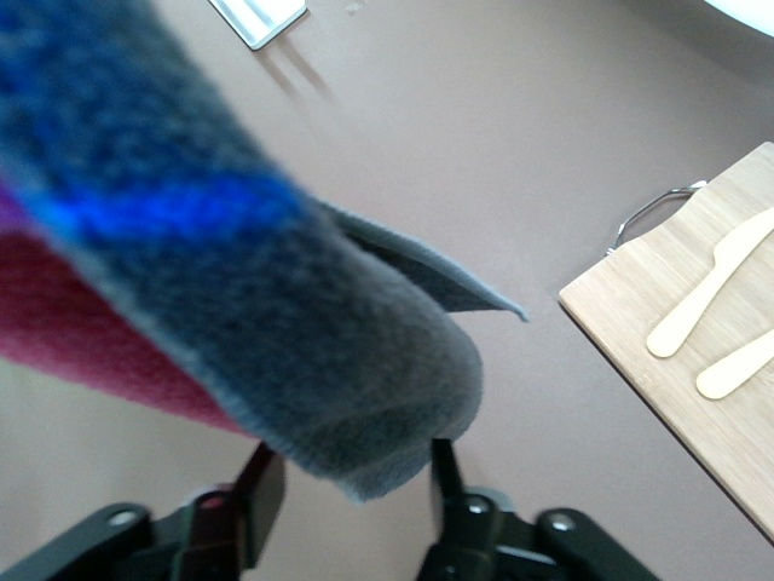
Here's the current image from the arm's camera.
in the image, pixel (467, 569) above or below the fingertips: below
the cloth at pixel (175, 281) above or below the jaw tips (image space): above
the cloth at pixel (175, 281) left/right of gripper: left
